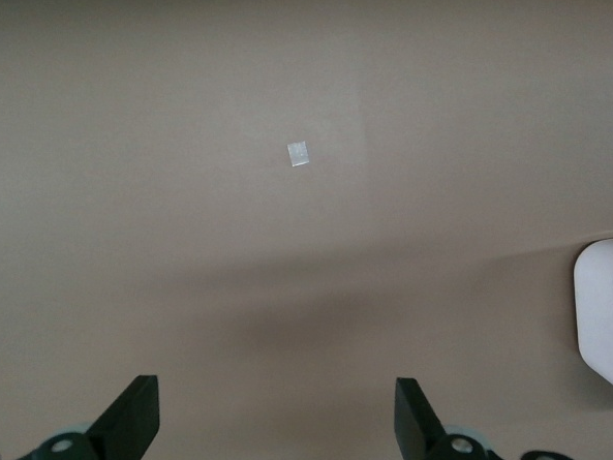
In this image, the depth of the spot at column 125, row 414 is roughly 5.0 inches.
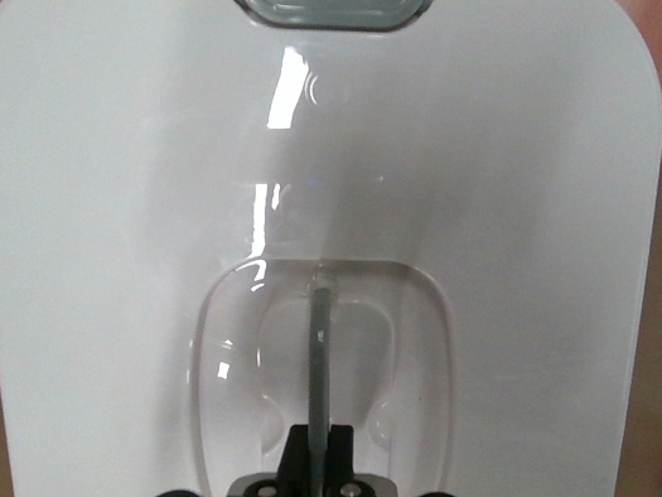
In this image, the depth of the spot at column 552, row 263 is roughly 7.4 inches.
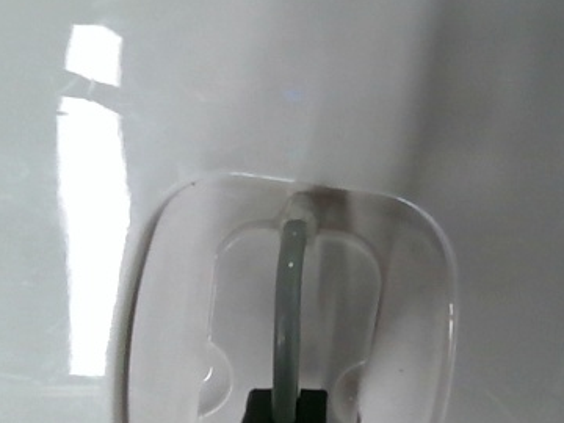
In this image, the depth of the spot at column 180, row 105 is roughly 9.5 inches.
